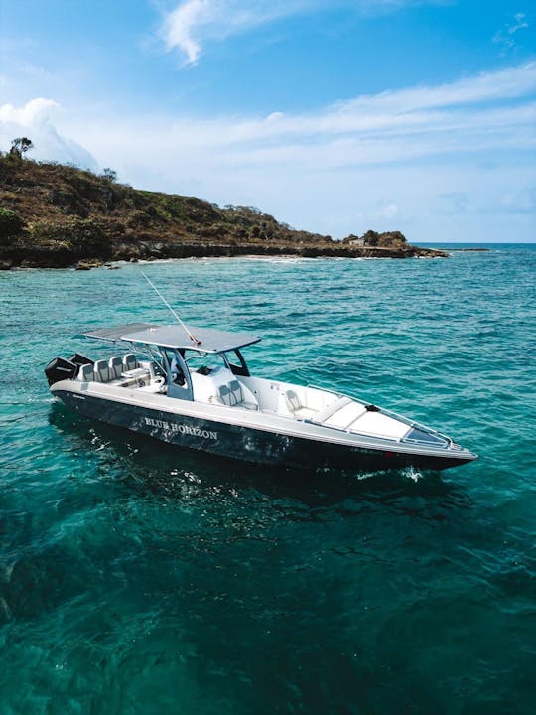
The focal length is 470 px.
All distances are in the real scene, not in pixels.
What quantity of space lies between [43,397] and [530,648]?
50.6ft

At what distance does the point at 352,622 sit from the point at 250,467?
4.92 m

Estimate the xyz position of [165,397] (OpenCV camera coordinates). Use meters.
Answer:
(-2.74, 1.07, 12.51)

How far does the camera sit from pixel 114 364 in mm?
15273

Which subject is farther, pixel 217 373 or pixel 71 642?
pixel 217 373

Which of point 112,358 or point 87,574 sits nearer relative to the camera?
point 87,574

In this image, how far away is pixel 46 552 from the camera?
8711 millimetres

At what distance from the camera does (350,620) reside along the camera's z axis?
726 cm

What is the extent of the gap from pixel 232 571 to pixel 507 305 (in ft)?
121

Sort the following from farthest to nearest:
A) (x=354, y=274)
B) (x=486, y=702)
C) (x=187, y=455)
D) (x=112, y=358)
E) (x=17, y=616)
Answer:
(x=354, y=274) → (x=112, y=358) → (x=187, y=455) → (x=17, y=616) → (x=486, y=702)

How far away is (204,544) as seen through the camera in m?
8.93

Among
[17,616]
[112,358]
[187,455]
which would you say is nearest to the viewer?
[17,616]

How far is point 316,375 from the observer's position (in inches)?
755

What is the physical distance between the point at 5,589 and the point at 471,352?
21.0 m

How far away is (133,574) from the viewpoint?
8172 mm

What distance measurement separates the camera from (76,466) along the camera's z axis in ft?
39.3

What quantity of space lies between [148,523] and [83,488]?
2.36 meters

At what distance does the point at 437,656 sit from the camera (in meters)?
6.67

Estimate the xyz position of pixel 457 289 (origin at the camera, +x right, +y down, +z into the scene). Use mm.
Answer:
(19978, -7184, 49625)

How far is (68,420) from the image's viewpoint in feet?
48.2

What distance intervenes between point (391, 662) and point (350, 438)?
15.6 feet

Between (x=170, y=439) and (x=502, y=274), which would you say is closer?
(x=170, y=439)

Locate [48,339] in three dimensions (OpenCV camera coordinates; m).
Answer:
(-11.56, -0.97, 24.69)
